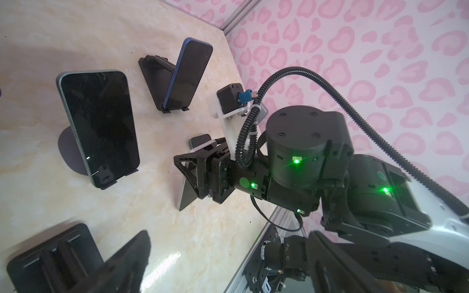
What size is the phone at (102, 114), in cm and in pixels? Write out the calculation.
Physical size ≈ 14.3 cm
Endpoints: (88, 71), (123, 175)
Size in pixels = √((123 − 88)² + (175 − 71)²) = 110 px
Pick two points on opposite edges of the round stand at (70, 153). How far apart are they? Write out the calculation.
Physical size ≈ 6.1 cm
Endpoints: (62, 131), (77, 172)
Size in pixels = √((77 − 62)² + (172 − 131)²) = 44 px
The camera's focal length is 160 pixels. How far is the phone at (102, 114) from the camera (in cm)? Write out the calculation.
Distance from the camera = focal length × physical size / size in pixels = 160 × 14.3 / 110 = 20.8 cm
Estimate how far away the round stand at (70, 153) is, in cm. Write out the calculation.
Distance from the camera = focal length × physical size / size in pixels = 160 × 6.1 / 44 = 22.2 cm
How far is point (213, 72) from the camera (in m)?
0.562
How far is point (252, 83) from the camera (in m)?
0.736
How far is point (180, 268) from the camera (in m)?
0.309
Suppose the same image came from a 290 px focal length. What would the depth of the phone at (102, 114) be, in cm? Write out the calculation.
Distance from the camera = focal length × physical size / size in pixels = 290 × 14.3 / 110 = 37.7 cm
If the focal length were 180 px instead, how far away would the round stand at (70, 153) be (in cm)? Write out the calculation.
Distance from the camera = focal length × physical size / size in pixels = 180 × 6.1 / 44 = 25.0 cm
